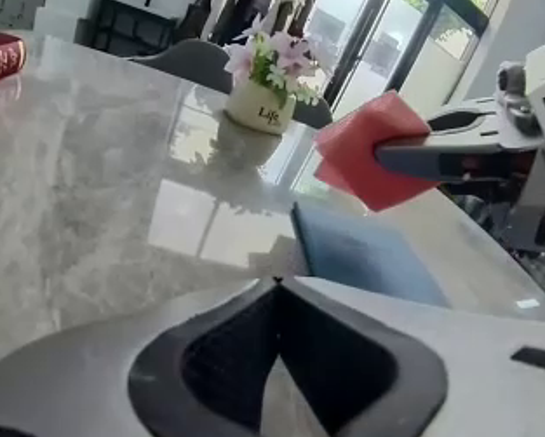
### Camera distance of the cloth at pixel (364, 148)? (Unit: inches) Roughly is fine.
Roughly 9 inches.

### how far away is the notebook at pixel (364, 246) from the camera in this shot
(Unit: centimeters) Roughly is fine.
Roughly 27 centimeters.

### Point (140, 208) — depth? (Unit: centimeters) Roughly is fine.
Roughly 20 centimeters.

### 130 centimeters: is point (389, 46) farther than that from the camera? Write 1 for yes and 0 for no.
1

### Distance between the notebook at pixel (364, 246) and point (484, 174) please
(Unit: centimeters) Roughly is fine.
Roughly 14 centimeters.

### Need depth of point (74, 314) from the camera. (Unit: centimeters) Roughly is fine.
Roughly 12 centimeters.

